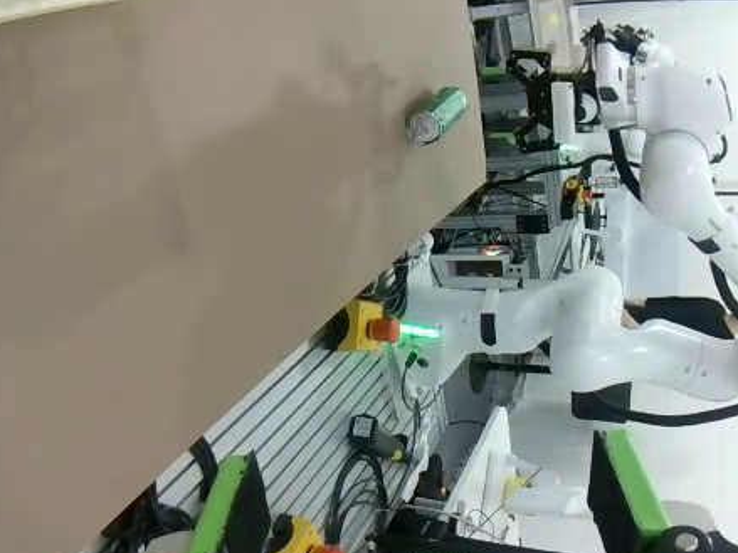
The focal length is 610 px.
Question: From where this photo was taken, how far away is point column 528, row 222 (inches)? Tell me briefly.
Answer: Point column 528, row 222 is at a depth of 107.4 inches.

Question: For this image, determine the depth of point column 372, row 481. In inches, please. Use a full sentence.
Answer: In camera coordinates, point column 372, row 481 has a depth of 40.4 inches.

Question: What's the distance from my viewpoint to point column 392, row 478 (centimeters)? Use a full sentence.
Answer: Relative to the camera, point column 392, row 478 sits at a depth of 109.9 centimeters.

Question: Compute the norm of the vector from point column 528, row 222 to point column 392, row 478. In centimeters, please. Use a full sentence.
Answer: The segment joining point column 528, row 222 and point column 392, row 478 has a length of 187.8 centimeters.

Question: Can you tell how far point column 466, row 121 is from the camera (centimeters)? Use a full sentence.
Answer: Seen from the camera, point column 466, row 121 lies at a depth of 103.8 centimeters.

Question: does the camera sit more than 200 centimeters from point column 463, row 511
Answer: nope

